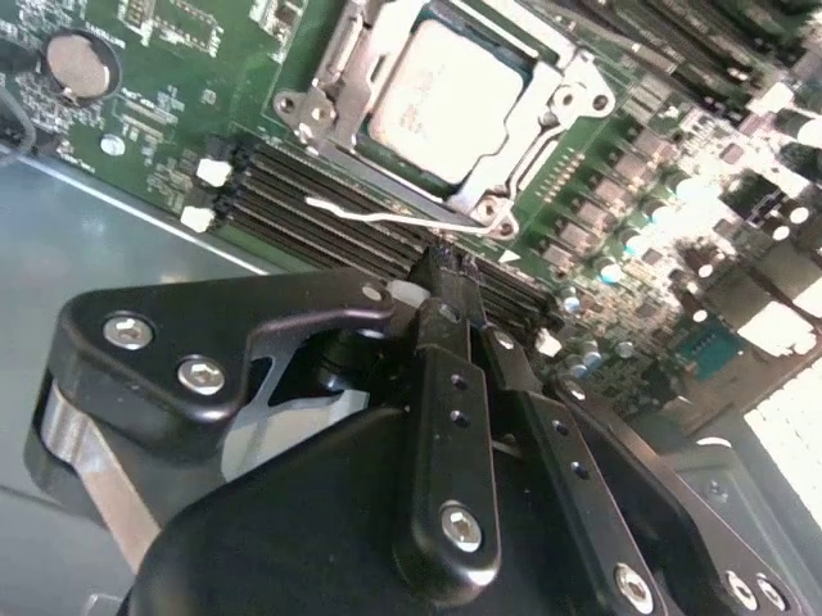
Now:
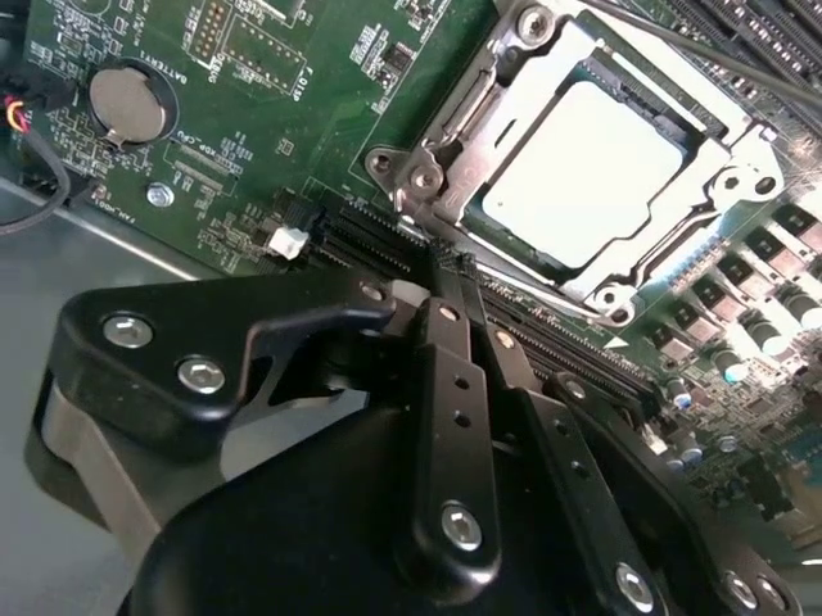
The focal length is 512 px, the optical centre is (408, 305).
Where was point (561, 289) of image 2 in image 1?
[449, 205]
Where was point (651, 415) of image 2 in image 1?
[544, 317]
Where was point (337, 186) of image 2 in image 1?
[254, 128]
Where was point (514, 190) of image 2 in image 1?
[393, 117]
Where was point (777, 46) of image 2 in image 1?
out of view
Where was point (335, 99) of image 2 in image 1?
[243, 53]
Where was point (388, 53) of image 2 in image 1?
[279, 11]
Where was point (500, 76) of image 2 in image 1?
[365, 21]
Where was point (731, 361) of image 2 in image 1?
[606, 264]
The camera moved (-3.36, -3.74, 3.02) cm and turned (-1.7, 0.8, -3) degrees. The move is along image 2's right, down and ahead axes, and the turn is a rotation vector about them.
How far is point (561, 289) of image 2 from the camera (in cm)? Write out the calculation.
In image 1: (449, 205)
Lens distortion: small
Corrected for the turn = (449, 205) rotated by (1.7, -0.8, 3) degrees = (448, 191)
Shift in x = 448 - 561 = -113 px
Pixels from centre = 448 - 408 = 40 px
Depth = (focal length * move right - pixels from centre * move ahead) / shift = (512 * (-3.36) - 40 * 3.02) / (-113) = (-1720.32 - 120.8) / (-113) = -1841.12 / (-113) = 16.3 cm
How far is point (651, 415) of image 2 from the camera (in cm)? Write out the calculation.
In image 1: (544, 317)
Lens distortion: small
Corrected for the turn = (544, 317) rotated by (1.7, -0.8, 3) degrees = (536, 309)
Shift in x = 536 - 651 = -115 px
Pixels from centre = 536 - 408 = 128 px
Depth = (focal length * move right - pixels from centre * move ahead) / shift = (512 * (-3.36) - 128 * 3.02) / (-115) = (-1720.32 - 386.56) / (-115) = -2106.88 / (-115) = 18.3 cm
